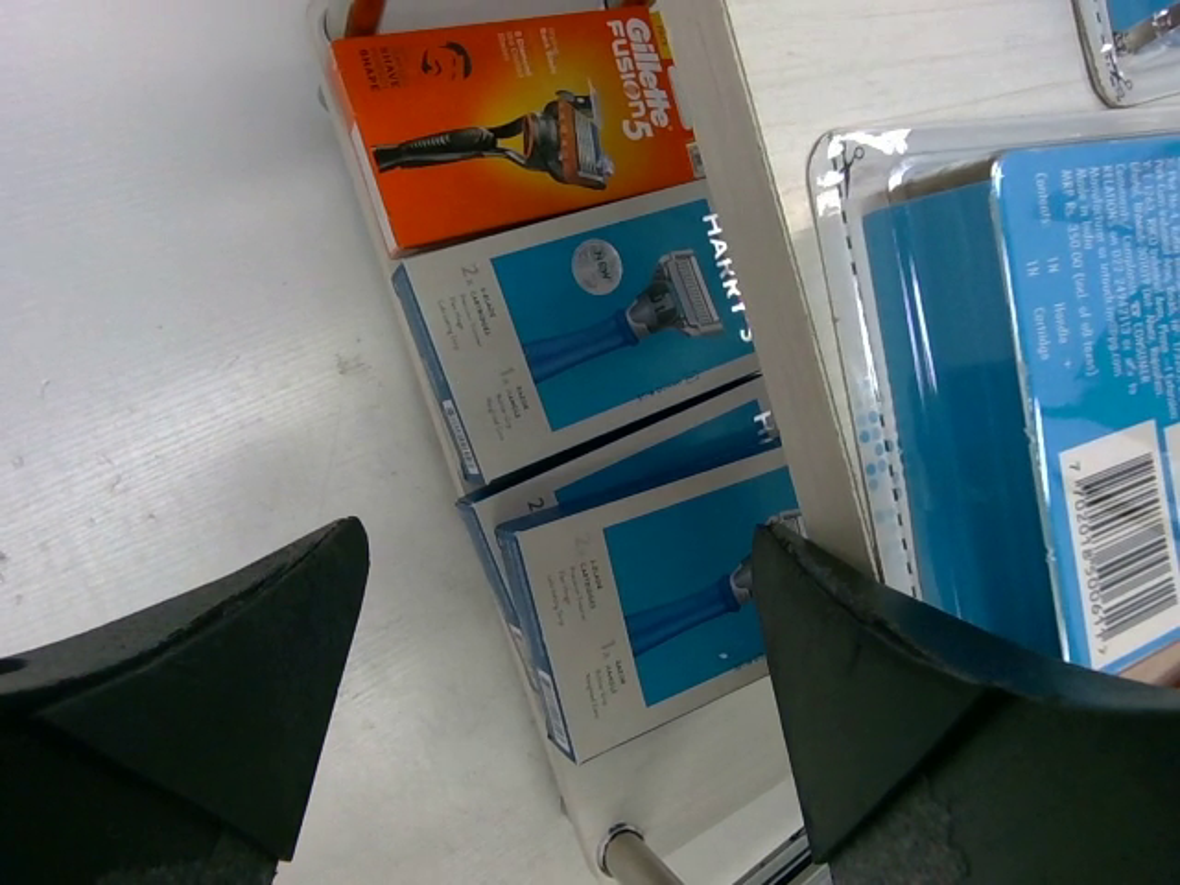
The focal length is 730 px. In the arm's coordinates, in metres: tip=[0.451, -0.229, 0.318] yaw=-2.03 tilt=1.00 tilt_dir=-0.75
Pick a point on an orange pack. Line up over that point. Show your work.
Orange pack: at (502, 124)
Where the gripper would land: (374, 504)
Error right in the image ≈ 0.046 m
Error up in the image ≈ 0.192 m
Image right, in the arm's axes = (cos(yaw), sin(yaw)) = (cos(-2.03), sin(-2.03)) = (-0.443, -0.896)
Image up, in the arm's axes = (-sin(yaw), cos(yaw)) = (0.896, -0.443)
Move = error right × image right + error up × image up = 0.046 × (-0.443, -0.896) + 0.192 × (0.896, -0.443) = (0.152, -0.126) m
Target = tip + move = (0.451, -0.229) + (0.152, -0.126) = (0.603, -0.355) m
Distance to move = √(0.152² + (-0.126)²) = 0.197 m
Lined up before moving (within 0.02 m)? 0.197 ≥ 0.02, so no
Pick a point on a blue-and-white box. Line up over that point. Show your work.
Blue-and-white box: at (572, 327)
Where the gripper would land: (374, 504)
Error right in the image ≈ 0.082 m
Error up in the image ≈ 0.092 m
Image right, in the arm's axes = (cos(yaw), sin(yaw)) = (cos(-2.03), sin(-2.03)) = (-0.443, -0.896)
Image up, in the arm's axes = (-sin(yaw), cos(yaw)) = (0.896, -0.443)
Move = error right × image right + error up × image up = 0.082 × (-0.443, -0.896) + 0.092 × (0.896, -0.443) = (0.046, -0.114) m
Target = tip + move = (0.451, -0.229) + (0.046, -0.114) = (0.497, -0.343) m
Distance to move = √(0.046² + (-0.114)²) = 0.123 m
Lined up before moving (within 0.02 m)? 0.123 ≥ 0.02, so no
